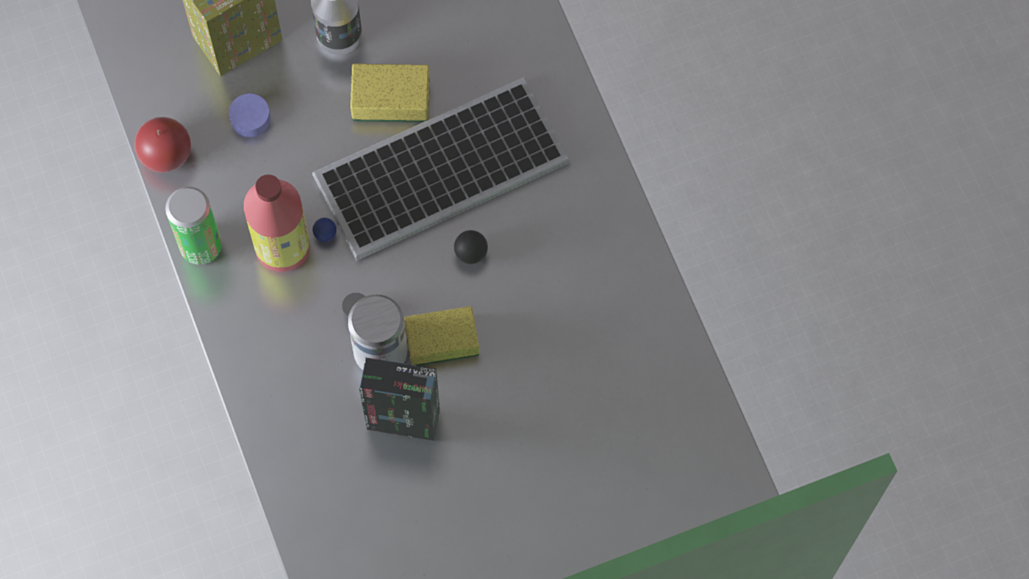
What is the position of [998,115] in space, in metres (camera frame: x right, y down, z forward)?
(0.812, -0.292, 3.846)

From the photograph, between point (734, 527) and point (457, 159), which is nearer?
point (734, 527)

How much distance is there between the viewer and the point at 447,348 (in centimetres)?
280.2

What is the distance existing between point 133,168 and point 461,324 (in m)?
1.167

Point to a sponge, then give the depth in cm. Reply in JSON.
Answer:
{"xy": [390, 92], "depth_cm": 291.2}

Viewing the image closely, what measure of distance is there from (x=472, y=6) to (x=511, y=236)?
326mm

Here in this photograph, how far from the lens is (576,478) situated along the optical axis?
2781mm

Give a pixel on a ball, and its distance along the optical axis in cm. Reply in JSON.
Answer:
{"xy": [470, 247], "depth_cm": 284.0}

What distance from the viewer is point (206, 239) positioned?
9.203 ft

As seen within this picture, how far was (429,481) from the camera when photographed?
2779 millimetres

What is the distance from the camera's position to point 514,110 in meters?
2.931

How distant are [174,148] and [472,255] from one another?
0.397 meters

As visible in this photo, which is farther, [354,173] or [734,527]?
[354,173]

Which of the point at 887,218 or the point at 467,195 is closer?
the point at 467,195

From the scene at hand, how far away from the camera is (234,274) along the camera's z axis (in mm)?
2870

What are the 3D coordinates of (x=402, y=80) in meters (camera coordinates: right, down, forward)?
(-0.143, -0.266, 2.918)

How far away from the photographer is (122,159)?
3.809m

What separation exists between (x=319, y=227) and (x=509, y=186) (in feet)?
0.807

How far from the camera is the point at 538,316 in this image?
2.853 meters
